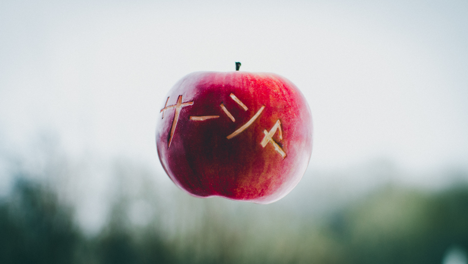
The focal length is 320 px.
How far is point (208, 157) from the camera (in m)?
0.154
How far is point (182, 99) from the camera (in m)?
0.164
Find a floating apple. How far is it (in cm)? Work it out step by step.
Position in the image: (234, 135)
Opposite edges: (157, 128), (311, 142)
Apparent size = √((311 − 157)² + (142 − 128)²) = 155 px
Physical size ≈ 7.8 cm
Distance = focal length × physical size ÷ apparent size = 320 × 7.8 ÷ 155 = 16.1 cm
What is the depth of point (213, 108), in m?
0.153
